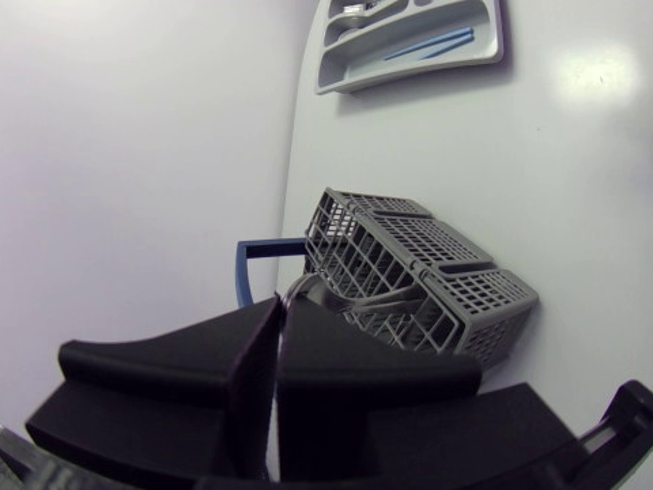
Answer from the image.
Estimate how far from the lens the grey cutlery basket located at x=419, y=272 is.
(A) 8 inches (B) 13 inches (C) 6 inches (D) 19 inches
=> A
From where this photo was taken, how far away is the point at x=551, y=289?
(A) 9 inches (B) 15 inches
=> A
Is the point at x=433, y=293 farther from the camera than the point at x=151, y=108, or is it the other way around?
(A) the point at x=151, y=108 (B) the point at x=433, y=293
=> A
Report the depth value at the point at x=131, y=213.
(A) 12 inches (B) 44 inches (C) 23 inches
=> C
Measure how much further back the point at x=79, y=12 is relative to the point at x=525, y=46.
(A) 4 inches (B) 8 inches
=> B
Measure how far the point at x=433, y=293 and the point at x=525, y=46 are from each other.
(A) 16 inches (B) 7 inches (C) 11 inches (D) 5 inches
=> C
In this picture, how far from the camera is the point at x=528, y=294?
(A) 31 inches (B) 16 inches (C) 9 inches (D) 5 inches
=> C
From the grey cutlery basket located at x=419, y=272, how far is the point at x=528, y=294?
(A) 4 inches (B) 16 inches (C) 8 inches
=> A
